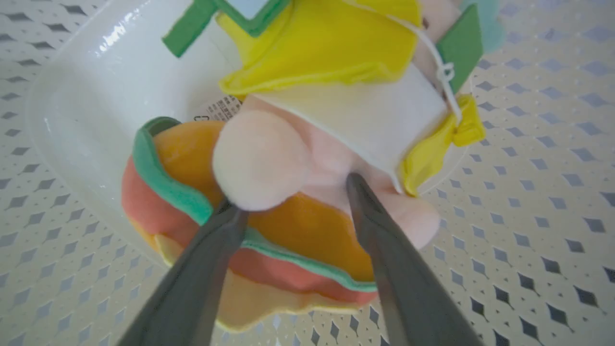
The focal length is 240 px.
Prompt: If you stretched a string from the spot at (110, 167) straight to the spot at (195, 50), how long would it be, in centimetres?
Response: ~10.5 centimetres

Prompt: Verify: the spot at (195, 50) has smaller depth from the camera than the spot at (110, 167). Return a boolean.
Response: true

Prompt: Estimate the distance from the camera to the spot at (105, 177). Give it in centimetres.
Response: ~16.5 centimetres

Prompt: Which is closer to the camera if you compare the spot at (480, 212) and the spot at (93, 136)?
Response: the spot at (480, 212)

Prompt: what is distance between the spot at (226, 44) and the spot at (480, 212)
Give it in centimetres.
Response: ~17.8 centimetres

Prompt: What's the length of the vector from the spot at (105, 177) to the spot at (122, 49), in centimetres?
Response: ~8.9 centimetres

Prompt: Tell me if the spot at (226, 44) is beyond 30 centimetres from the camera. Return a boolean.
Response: false

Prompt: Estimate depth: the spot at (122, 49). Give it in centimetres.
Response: ~13.6 centimetres

